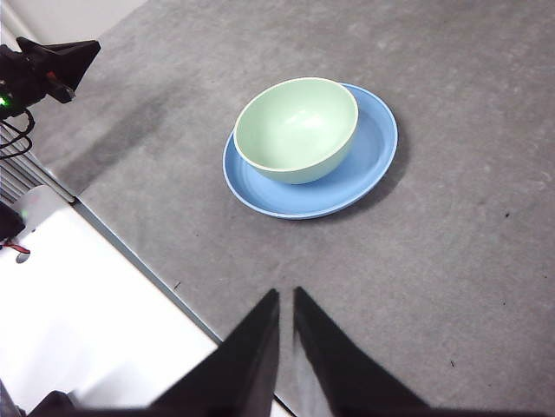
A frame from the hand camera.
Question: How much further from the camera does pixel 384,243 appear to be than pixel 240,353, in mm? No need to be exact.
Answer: 292 mm

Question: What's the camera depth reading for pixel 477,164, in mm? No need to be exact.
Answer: 398 mm

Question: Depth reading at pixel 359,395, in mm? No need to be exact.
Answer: 69 mm

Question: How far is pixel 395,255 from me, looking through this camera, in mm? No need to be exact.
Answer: 366 mm

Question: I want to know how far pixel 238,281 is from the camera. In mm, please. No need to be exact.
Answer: 392 mm

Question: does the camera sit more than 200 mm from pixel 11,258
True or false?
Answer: True

